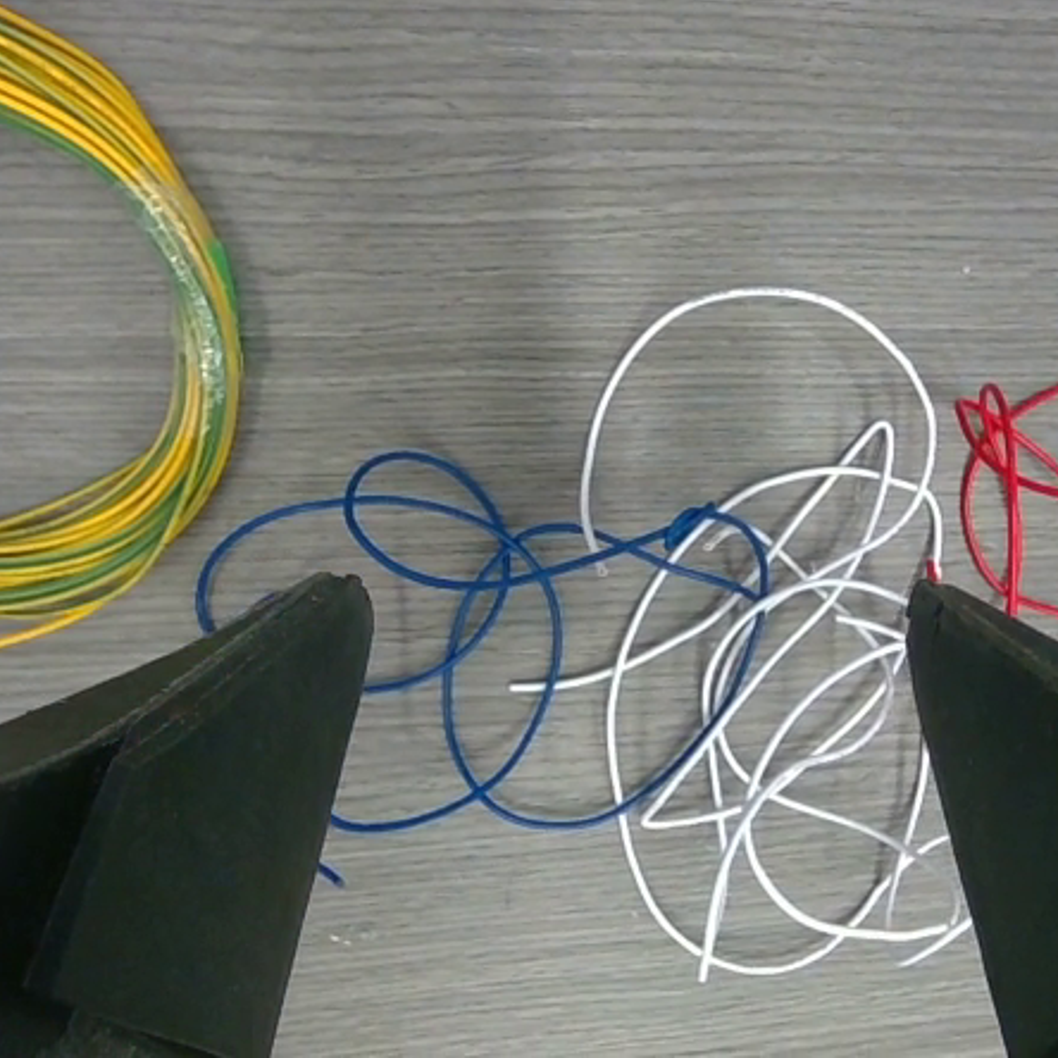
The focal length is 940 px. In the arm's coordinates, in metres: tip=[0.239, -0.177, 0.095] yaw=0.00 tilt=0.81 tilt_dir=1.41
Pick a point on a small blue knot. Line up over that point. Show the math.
Small blue knot: at (694, 515)
Spot straight below the gripper: (595, 553)
Gap right in the image ≈ 0.023 m
Gap up in the image ≈ 0.008 m
Image right, in the arm's axes = (cos(yaw), sin(yaw)) = (cos(0.00), sin(0.00)) = (1.000, 0.000)
Image up, in the arm's axes = (-sin(yaw), cos(yaw)) = (0.000, 1.000)
Move = gap right · image right + gap up · image up = 0.023 · (1.000, 0.000) + 0.008 · (0.000, 1.000) = (0.023, 0.008) m
New position = tip + move = (0.239, -0.177) + (0.023, 0.008) = (0.262, -0.169) m
Length of the move = √(0.023² + 0.008²) = 0.024 m
Already lined up (within 0.02 m)? 0.024 ≥ 0.02, so no
